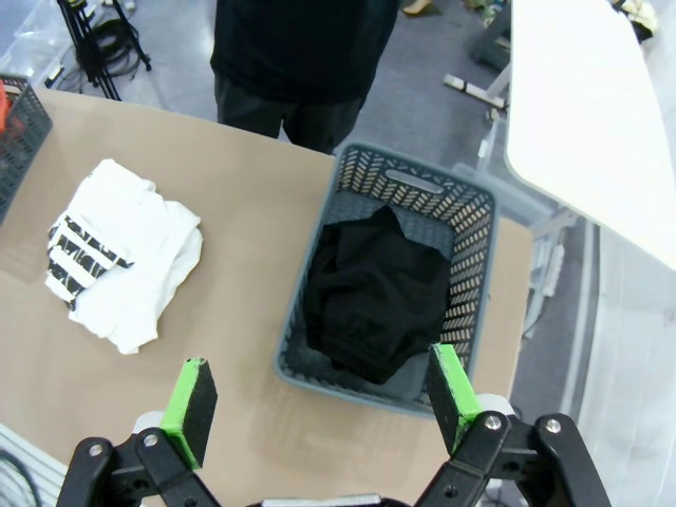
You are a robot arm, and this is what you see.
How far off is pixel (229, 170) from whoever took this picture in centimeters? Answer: 56.5 centimeters
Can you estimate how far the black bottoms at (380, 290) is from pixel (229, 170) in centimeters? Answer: 31.7 centimeters
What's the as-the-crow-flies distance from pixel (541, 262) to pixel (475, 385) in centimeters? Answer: 123.9 centimeters
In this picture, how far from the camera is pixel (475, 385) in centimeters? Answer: 53.1 centimeters
